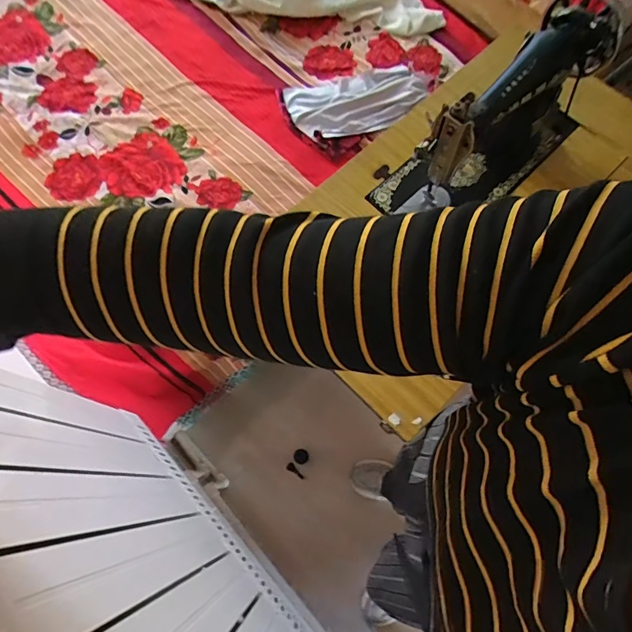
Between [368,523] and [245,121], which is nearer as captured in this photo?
[245,121]

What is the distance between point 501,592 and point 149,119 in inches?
51.80

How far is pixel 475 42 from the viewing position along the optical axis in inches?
55.97

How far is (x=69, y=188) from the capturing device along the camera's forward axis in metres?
1.166

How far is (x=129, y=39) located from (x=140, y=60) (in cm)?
7.8

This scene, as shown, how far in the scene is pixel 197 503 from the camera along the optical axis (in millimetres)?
767

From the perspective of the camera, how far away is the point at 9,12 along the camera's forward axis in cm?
136.6

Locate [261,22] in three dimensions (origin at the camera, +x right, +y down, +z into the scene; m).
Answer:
(-0.157, -0.866, 1.376)

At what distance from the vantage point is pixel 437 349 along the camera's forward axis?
0.227m

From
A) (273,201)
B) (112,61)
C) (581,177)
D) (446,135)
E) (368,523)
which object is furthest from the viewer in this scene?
(368,523)

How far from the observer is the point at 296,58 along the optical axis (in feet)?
4.350

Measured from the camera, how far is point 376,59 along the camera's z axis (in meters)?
1.338

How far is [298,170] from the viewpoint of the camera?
3.869ft

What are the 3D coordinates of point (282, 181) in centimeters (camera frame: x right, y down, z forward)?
(-8.0, -33.7, 114.6)

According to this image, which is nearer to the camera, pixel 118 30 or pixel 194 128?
pixel 194 128

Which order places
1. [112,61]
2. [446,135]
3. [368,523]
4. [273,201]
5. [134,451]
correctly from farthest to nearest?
1. [368,523]
2. [112,61]
3. [273,201]
4. [134,451]
5. [446,135]

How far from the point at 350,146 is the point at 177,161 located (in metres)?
0.446

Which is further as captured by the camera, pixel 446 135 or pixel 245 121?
pixel 245 121

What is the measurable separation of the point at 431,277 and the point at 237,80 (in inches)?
48.92

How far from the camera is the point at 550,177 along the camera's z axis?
84.5 cm

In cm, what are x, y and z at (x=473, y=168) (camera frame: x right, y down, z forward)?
(30.1, -27.8, 83.9)

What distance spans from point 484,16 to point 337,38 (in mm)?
552

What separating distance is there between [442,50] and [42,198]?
1.220m
